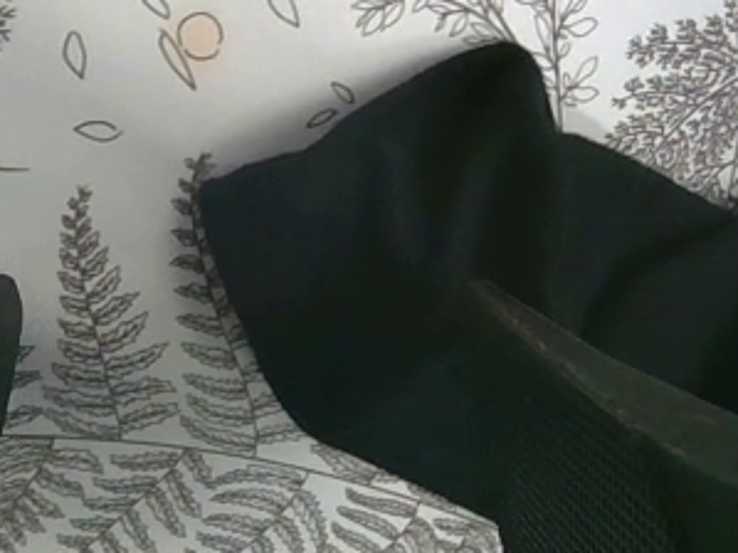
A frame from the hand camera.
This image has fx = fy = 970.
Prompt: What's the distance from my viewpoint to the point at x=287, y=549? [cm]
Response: 18.5

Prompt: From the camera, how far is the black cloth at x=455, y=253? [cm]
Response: 16.8

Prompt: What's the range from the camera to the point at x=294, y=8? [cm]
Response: 15.0

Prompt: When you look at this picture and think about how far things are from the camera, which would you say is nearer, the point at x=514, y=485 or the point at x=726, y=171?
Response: point at x=514, y=485

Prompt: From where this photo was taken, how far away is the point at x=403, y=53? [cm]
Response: 15.9

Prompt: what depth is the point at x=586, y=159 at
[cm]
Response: 17.6

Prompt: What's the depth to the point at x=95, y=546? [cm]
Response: 16.9

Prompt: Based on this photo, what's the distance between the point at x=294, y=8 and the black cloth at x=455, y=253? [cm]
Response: 4.9

